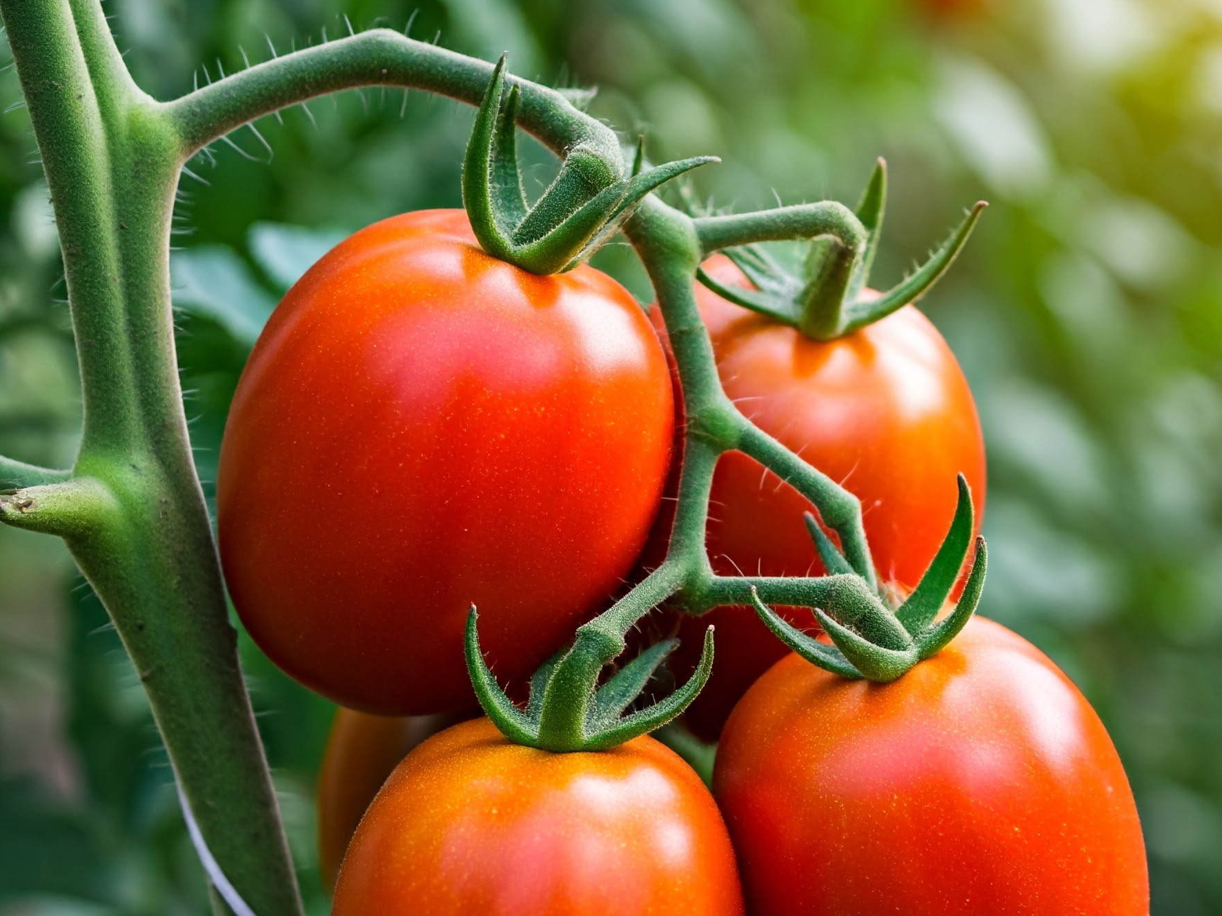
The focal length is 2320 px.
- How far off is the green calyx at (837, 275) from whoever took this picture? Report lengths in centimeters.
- 32.9 centimeters
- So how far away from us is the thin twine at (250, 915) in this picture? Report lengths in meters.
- 0.319 meters
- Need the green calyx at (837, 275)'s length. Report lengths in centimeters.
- 3.9 centimeters
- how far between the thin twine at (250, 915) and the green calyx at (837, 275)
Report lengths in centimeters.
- 12.2 centimeters
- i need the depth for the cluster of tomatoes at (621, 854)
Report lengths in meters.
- 0.294 meters
